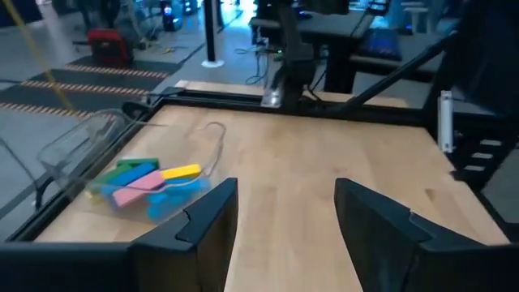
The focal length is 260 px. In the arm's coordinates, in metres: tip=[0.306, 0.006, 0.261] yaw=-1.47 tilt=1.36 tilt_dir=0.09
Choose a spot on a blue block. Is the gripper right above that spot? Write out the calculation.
Blue block: at (130, 175)
Going straight down, the gripper lands: below the picture
Gap right in the picture ≈ -0.229 m
Gap up in the picture ≈ 0.276 m
Picture right, in the arm's axes = (cos(yaw), sin(yaw)) = (cos(-1.47), sin(-1.47)) = (0.101, -0.995)
Picture up, in the arm's axes = (-sin(yaw), cos(yaw)) = (0.995, 0.101)
Move = gap right × picture right + gap up × picture up = -0.229 × (0.101, -0.995) + 0.276 × (0.995, 0.101) = (0.251, 0.256) m
Goal = tip + move = (0.306, 0.006) + (0.251, 0.256) = (0.557, 0.262) m
Length of the move = √(0.251² + 0.256²) = 0.359 m
Lined up (within 0.02 m)? 0.359 ≥ 0.02, so no
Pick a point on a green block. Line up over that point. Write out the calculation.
Green block: at (101, 179)
Going straight down, the gripper lands: below the picture
Gap right in the picture ≈ -0.277 m
Gap up in the picture ≈ 0.267 m
Picture right, in the arm's axes = (cos(yaw), sin(yaw)) = (cos(-1.47), sin(-1.47)) = (0.101, -0.995)
Picture up, in the arm's axes = (-sin(yaw), cos(yaw)) = (0.995, 0.101)
Move = gap right × picture right + gap up × picture up = -0.277 × (0.101, -0.995) + 0.267 × (0.995, 0.101) = (0.238, 0.303) m
Goal = tip + move = (0.306, 0.006) + (0.238, 0.303) = (0.544, 0.309) m
Length of the move = √(0.238² + 0.303²) = 0.385 m
Lined up to begin with (within 0.02 m)? 0.385 ≥ 0.02, so no
